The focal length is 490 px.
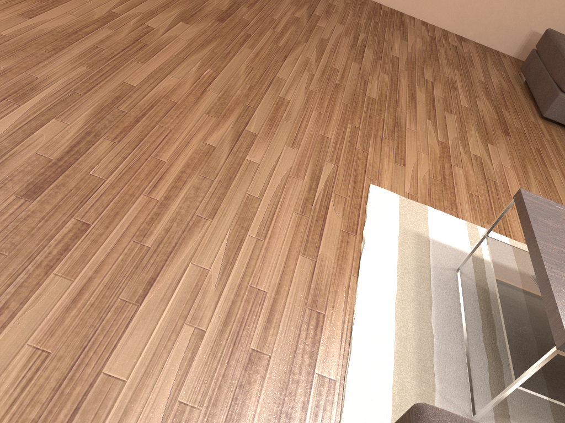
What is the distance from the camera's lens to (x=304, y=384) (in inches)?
69.3

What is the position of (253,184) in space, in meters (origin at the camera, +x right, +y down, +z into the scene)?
(-0.15, -0.14, 2.54)

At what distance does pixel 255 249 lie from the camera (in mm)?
2191

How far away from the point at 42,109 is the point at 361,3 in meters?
4.39

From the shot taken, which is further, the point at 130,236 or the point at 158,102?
the point at 158,102

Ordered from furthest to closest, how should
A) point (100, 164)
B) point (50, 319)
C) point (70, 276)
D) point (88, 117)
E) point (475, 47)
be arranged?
point (475, 47) > point (88, 117) > point (100, 164) > point (70, 276) > point (50, 319)

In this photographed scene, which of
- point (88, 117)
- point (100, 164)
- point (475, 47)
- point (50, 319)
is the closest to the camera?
point (50, 319)

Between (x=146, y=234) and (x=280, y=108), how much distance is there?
1.52m

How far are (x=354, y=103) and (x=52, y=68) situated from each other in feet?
6.68

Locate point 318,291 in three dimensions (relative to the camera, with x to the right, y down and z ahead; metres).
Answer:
(0.16, 0.35, 2.12)

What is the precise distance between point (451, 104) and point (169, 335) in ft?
11.1

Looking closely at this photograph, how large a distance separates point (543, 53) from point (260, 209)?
4.22m

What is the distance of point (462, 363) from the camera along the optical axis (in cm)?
205

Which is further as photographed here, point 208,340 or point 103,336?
point 208,340

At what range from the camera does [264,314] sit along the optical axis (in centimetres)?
194

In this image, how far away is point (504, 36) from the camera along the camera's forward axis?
594 centimetres

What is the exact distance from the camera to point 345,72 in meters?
4.03

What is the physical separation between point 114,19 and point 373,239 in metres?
2.45

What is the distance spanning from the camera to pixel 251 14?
173 inches

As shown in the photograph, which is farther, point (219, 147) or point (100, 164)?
point (219, 147)

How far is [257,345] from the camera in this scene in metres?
1.82

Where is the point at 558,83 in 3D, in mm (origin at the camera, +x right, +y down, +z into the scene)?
(2555, -1189, 4536)

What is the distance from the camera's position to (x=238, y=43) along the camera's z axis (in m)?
3.82
